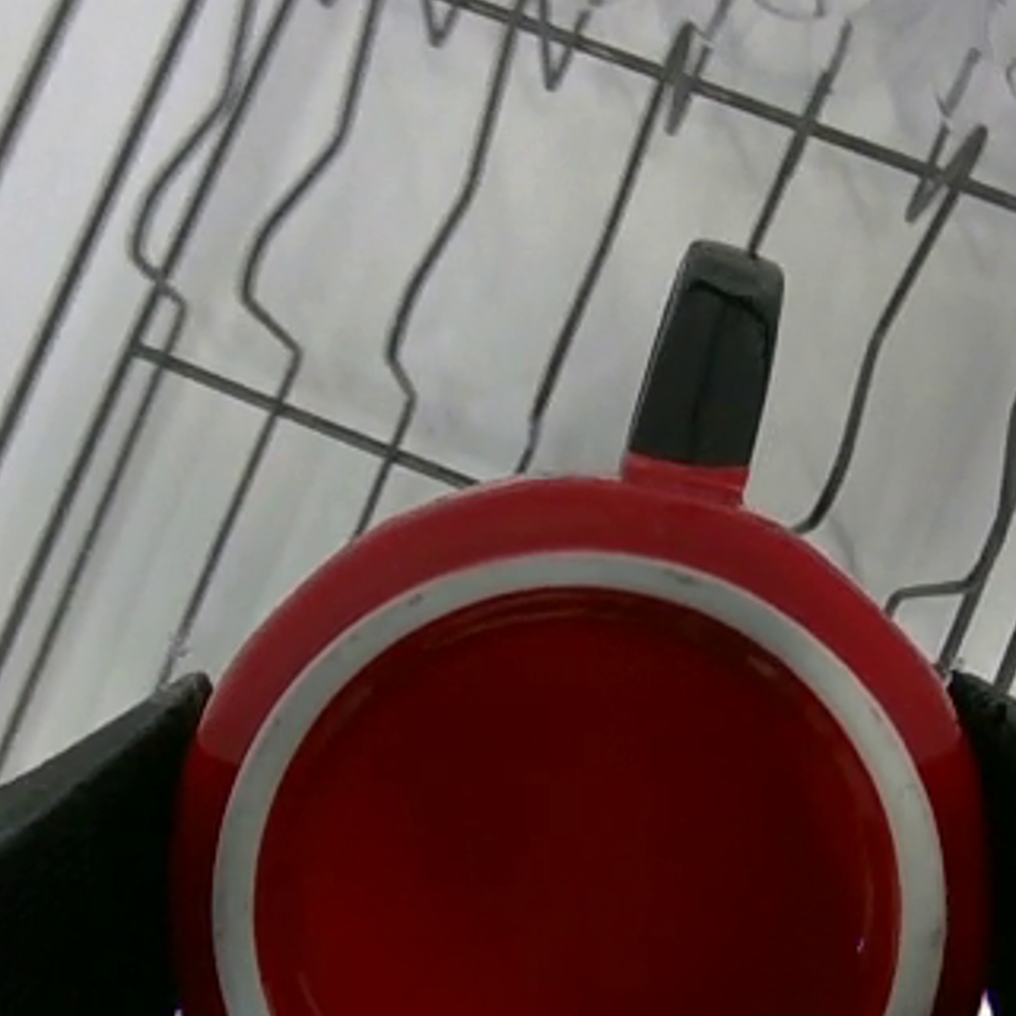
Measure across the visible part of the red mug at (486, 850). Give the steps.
Real size ~ 7.7 cm
Edge pixels: (177, 973), (933, 673)
Size in pixels = sqrt((933 - 177)**2 + (973 - 673)**2) = 813 px
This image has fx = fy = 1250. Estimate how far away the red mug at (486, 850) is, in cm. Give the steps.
Distance from the camera = focal length * real size / size in pixels = 1250 * 7.7 / 813 = 11.8 cm
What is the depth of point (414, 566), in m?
0.117
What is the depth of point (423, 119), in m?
0.321
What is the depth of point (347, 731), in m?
0.118
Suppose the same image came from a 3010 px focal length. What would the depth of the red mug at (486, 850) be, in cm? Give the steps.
Distance from the camera = focal length * real size / size in pixels = 3010 * 7.7 / 813 = 28.5 cm
